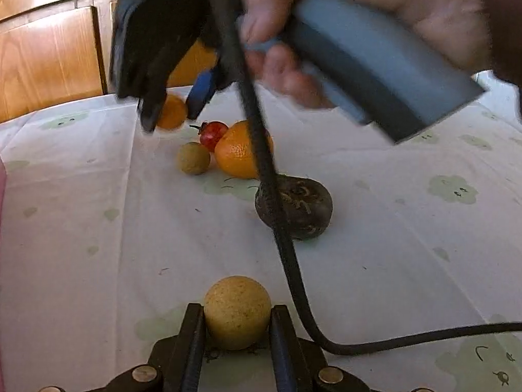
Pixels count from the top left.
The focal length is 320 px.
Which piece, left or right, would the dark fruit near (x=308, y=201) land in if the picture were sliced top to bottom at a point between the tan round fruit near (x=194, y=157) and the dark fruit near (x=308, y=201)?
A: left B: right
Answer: B
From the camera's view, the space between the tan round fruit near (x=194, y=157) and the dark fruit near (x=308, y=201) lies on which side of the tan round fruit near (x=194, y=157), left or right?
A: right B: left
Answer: A
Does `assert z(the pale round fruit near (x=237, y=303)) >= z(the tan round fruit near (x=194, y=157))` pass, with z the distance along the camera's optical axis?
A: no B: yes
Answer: A
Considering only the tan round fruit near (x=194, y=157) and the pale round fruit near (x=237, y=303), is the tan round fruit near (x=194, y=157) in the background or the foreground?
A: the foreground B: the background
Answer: B
